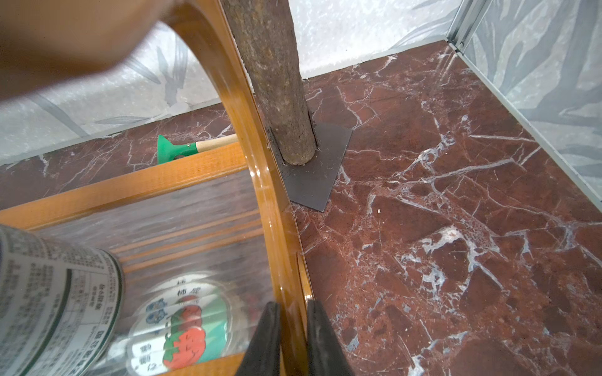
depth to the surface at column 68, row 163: 403 millimeters.
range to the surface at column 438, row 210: 280 millimeters.
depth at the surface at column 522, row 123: 317 millimeters.
